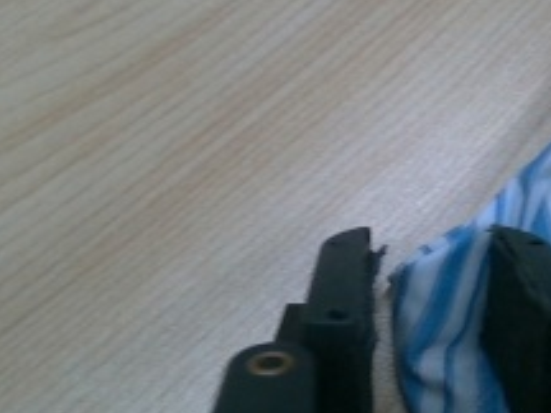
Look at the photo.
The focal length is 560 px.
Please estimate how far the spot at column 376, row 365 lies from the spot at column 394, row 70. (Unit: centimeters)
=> 6.7 centimeters.
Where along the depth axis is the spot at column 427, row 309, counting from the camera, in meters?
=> 0.087 meters.
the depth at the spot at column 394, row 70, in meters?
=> 0.127 meters.
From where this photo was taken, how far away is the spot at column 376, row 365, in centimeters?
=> 10.2 centimeters.
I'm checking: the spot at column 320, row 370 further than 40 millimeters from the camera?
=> Yes.
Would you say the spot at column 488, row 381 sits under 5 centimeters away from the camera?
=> No.
